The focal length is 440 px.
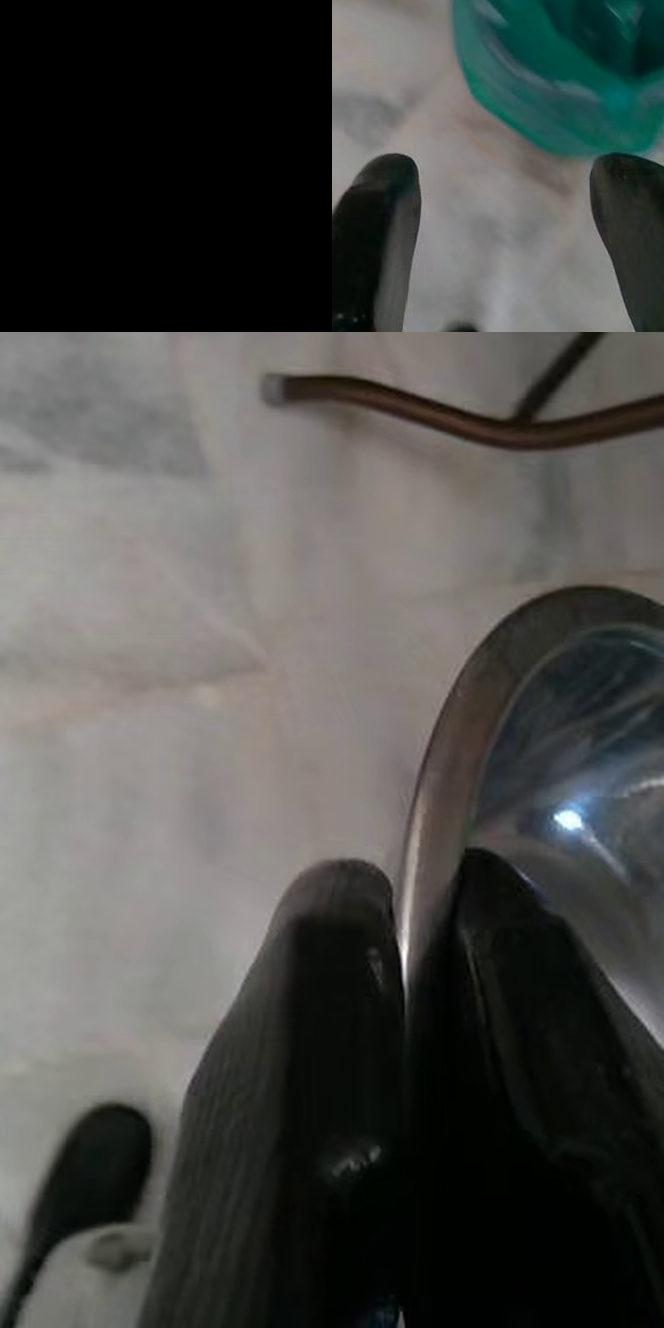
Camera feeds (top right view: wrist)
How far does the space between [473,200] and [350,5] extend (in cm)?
41.8

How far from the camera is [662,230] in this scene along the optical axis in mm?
73

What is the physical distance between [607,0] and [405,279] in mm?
557

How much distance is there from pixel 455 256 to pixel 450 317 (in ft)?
0.295

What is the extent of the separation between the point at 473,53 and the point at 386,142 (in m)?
0.294

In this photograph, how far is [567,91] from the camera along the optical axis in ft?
1.351

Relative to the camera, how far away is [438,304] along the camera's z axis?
0.657 metres

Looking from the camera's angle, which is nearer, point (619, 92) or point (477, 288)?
point (619, 92)

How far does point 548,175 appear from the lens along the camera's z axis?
2.261ft

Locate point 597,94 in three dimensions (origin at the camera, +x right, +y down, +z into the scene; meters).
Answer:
(0.091, -0.067, 0.409)

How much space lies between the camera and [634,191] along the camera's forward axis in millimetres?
84

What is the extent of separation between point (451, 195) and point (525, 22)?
0.329 m

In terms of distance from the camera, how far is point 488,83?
459 millimetres

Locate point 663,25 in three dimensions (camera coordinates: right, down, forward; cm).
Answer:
(19.2, -16.5, 51.9)

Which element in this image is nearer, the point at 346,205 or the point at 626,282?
the point at 346,205

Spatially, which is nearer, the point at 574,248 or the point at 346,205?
the point at 346,205

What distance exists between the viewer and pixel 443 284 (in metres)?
0.661

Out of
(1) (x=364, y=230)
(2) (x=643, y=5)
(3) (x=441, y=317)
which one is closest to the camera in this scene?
(1) (x=364, y=230)

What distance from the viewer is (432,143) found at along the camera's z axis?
0.689 m

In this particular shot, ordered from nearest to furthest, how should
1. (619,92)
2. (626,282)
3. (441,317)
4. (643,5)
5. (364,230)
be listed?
(364,230), (626,282), (619,92), (643,5), (441,317)

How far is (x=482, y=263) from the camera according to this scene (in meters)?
0.668

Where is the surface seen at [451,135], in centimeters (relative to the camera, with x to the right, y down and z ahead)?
(-7.6, -5.0, 69.2)

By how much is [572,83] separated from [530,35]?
0.211ft
